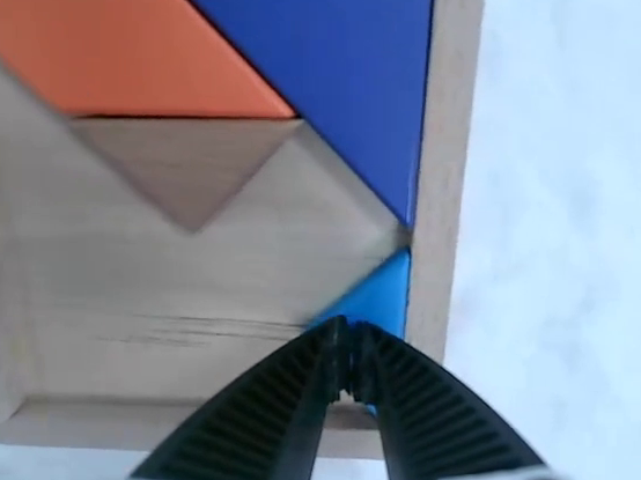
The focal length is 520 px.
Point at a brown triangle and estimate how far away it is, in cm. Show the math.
Pixel: (185, 168)
Edge pixels: (185, 118), (185, 228)
Size in the image = 228 - 118 = 110 px
True size ≈ 2.5 cm
Depth = focal length × true size / size in the image = 520 × 2.5 / 110 = 11.8 cm
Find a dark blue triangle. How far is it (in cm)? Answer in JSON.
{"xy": [329, 65], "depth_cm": 10.3}
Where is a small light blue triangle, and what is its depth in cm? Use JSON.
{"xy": [383, 290], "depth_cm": 12.3}
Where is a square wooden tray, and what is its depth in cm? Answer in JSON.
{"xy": [447, 156], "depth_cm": 11.0}
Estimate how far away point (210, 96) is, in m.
0.107
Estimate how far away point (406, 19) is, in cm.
10.0
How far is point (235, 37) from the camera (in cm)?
10.2
